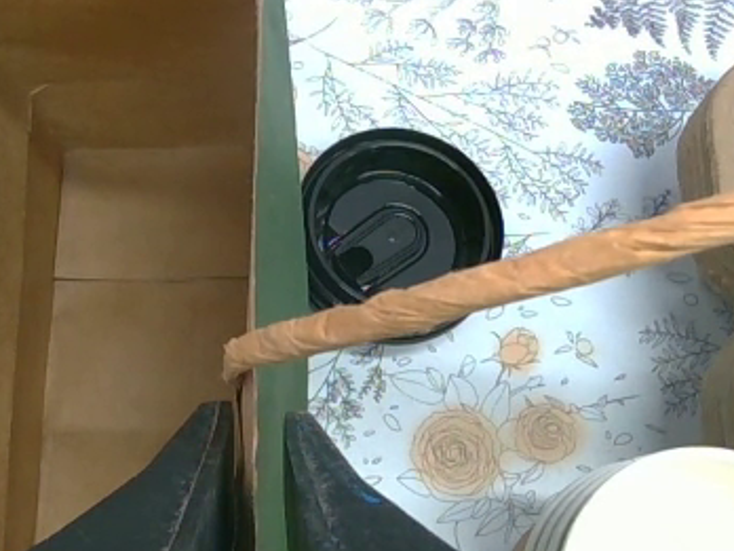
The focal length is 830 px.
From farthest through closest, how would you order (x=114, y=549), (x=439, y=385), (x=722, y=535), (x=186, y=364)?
(x=439, y=385) > (x=186, y=364) > (x=722, y=535) > (x=114, y=549)

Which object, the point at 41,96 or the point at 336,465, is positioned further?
the point at 41,96

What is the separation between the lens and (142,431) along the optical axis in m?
0.34

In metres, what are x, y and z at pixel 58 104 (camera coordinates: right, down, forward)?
(-0.126, -0.070, 0.330)

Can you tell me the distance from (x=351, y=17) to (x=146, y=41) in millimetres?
170

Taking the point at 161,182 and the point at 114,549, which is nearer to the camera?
the point at 114,549

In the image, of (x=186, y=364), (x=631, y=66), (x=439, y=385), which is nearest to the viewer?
(x=186, y=364)

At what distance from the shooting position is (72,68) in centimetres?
30.7

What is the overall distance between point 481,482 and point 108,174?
0.21 meters

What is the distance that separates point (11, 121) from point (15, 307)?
0.236ft

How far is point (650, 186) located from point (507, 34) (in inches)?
4.16

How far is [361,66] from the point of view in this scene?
0.43 metres

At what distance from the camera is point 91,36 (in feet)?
0.95

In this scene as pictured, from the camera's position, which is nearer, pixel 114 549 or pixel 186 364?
pixel 114 549

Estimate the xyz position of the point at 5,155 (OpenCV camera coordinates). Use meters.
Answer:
(-0.138, -0.046, 0.304)

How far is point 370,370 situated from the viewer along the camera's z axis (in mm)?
380

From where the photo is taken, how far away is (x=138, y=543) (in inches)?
3.19

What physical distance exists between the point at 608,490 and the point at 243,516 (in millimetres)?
146

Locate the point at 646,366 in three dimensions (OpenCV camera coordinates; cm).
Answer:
(12.5, 4.1, 38.8)

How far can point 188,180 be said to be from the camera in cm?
36.7

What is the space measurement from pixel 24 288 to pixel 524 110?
25.5 cm

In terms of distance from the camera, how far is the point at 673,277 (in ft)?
1.32

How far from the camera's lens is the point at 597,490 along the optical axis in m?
0.24
